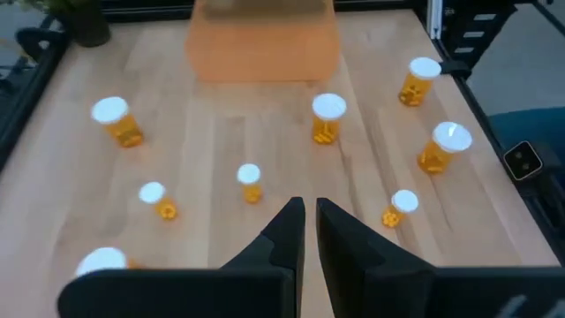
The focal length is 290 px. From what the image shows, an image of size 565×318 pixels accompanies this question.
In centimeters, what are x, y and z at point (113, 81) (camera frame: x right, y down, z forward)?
(-30.4, -14.1, 50.2)

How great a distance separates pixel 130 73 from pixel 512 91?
203.2 centimetres

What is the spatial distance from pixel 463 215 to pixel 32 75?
70.8 centimetres

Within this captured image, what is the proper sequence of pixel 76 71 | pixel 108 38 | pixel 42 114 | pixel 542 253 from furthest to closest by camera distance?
pixel 108 38
pixel 76 71
pixel 42 114
pixel 542 253

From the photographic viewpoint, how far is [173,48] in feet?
1.813

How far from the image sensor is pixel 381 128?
44.8 cm

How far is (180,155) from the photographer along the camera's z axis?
41.9cm

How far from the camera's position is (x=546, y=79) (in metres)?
1.739

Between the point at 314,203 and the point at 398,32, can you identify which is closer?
the point at 314,203

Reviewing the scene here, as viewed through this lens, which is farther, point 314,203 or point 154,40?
point 154,40

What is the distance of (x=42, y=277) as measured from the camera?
0.328 m

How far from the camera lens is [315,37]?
50.3 centimetres

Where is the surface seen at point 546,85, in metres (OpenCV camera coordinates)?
(1.587, -0.462, 1.715)

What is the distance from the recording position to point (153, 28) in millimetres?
585

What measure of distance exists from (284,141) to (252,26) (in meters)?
0.265

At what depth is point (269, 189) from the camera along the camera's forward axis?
1.279 feet

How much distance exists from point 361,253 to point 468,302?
0.029m

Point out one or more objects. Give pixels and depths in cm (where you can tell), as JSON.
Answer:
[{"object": "orange bin", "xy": [261, 40]}, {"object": "bottle cap", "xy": [104, 260], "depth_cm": 27.5}]
